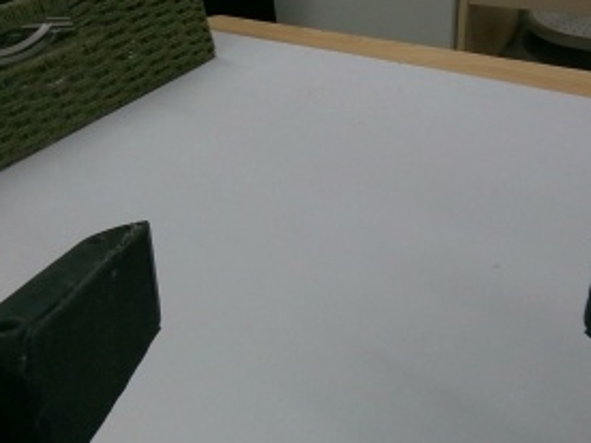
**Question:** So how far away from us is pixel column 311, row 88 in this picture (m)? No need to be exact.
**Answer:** About 0.46 m.

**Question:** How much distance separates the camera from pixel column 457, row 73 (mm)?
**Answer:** That's 440 mm.

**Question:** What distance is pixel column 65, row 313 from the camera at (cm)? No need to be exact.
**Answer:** 7 cm.

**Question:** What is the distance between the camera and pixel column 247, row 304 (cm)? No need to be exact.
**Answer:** Roughly 27 cm from the viewpoint.

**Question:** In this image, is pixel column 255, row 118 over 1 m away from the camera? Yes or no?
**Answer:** no

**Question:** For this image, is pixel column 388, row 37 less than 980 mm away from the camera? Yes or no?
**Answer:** no

